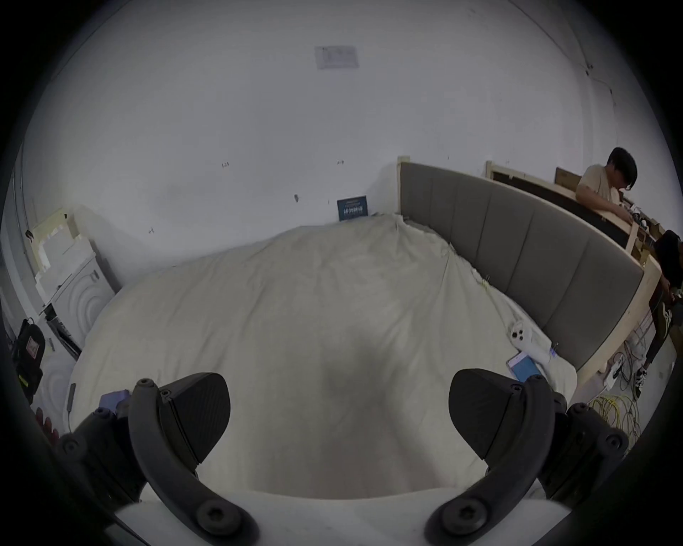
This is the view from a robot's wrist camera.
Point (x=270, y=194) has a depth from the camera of 100.5cm.
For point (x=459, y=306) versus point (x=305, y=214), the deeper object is point (x=305, y=214).
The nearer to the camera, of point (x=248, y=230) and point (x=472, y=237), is point (x=472, y=237).
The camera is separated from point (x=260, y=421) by 32.3cm.
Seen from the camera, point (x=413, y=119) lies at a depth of 92.0cm.
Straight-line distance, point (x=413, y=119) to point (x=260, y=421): 147.2cm.
